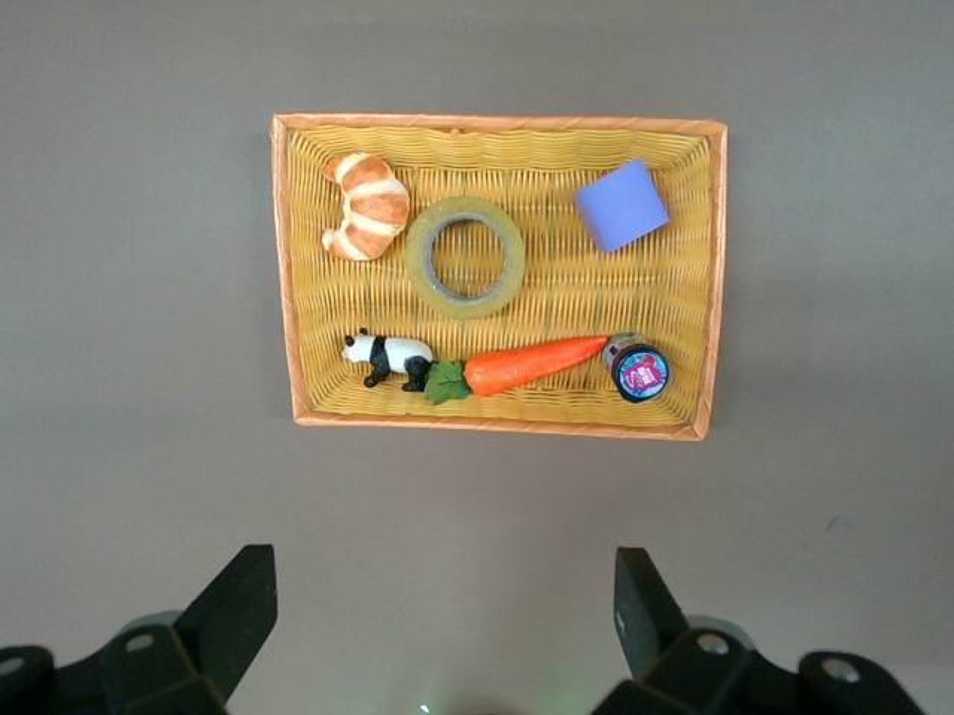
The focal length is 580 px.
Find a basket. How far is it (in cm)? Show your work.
Pixel: (658, 286)
Opposite edges: (281, 272), (722, 279)
Size in pixels = √((722 − 281)² + (279 − 272)²) = 441 px
True size ≈ 39.8 cm
Distance from the camera = focal length × true size / size in pixels = 580 × 39.8 / 441 = 52.3 cm
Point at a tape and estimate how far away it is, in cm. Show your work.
Pixel: (455, 209)
Opposite edges: (465, 197), (465, 318)
Size in pixels = 318 − 197 = 121 px
True size ≈ 11.4 cm
Distance from the camera = focal length × true size / size in pixels = 580 × 11.4 / 121 = 54.6 cm
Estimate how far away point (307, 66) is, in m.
0.548
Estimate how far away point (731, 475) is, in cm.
60.8
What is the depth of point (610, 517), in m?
0.624
